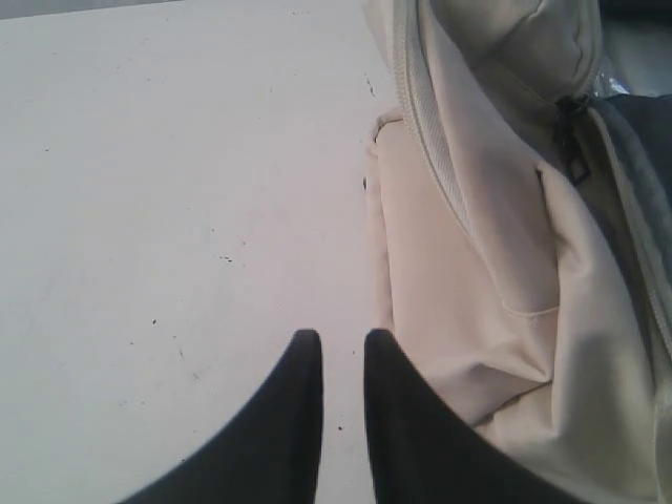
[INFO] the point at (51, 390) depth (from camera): 0.277 metres
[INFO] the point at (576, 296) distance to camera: 0.176 metres
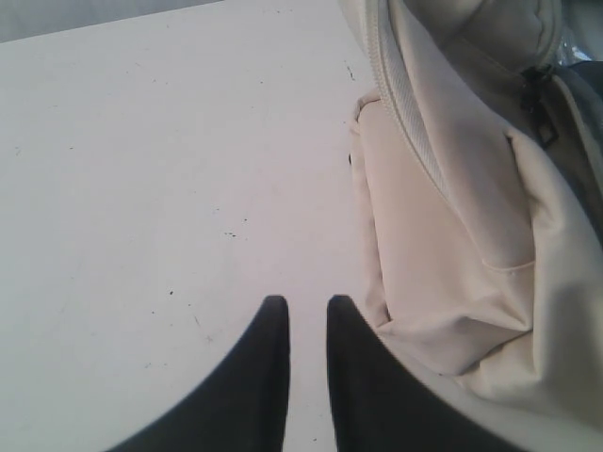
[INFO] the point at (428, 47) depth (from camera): 0.185 metres
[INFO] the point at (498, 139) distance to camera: 0.181 metres
